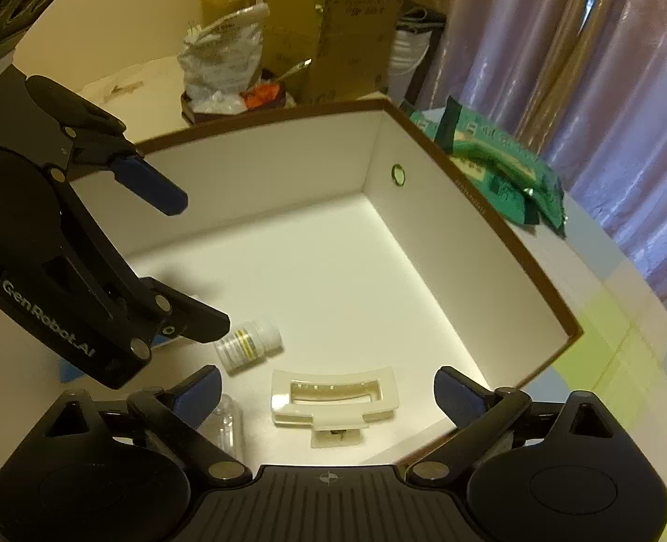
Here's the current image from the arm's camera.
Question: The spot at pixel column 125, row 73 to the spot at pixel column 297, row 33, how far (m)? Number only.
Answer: 0.816

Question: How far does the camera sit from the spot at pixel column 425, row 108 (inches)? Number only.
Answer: 59.3

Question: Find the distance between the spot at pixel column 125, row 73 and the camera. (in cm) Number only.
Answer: 110.3

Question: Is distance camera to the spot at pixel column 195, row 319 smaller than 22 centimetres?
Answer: yes

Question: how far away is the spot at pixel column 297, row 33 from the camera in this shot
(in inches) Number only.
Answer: 33.8

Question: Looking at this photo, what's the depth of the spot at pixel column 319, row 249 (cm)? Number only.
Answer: 31.9

